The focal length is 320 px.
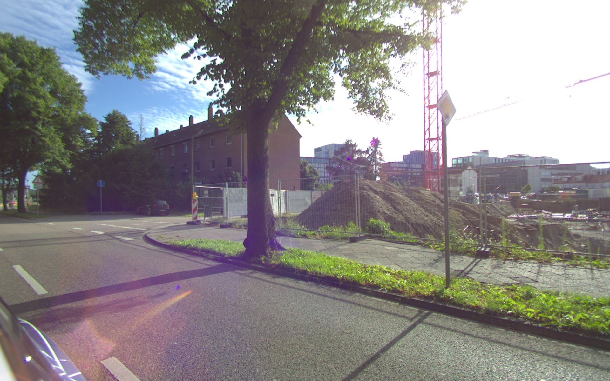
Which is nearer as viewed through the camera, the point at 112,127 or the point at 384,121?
the point at 384,121

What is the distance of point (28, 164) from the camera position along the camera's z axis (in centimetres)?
3213

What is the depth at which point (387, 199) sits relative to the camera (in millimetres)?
16658

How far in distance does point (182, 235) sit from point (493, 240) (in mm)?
9785

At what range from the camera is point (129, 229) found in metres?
14.9

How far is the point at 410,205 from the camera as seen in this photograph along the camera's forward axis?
54.4 ft

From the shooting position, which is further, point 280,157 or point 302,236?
point 280,157

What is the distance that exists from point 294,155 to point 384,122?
29910mm

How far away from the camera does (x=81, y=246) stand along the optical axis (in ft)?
31.6

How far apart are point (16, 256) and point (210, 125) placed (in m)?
37.5

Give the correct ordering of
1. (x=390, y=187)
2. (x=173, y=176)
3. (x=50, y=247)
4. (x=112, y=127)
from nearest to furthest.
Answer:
1. (x=50, y=247)
2. (x=390, y=187)
3. (x=112, y=127)
4. (x=173, y=176)

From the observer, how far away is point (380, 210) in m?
15.1

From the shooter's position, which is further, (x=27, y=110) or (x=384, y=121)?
(x=27, y=110)

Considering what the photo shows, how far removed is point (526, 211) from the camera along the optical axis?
63.2 meters

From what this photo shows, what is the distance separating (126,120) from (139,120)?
10.8 meters

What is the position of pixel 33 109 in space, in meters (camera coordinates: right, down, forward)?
(-24.83, -7.22, 29.55)

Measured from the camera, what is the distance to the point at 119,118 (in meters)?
41.1

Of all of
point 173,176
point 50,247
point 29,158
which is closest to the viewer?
point 50,247

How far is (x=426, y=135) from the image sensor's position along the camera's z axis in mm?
44242

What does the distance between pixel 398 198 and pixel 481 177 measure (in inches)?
375

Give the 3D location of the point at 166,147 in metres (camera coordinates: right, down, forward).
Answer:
(-19.66, -6.00, 46.75)

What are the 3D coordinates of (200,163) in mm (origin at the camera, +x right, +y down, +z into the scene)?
(-12800, -3182, 40622)

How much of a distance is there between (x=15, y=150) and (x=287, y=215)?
2981 centimetres
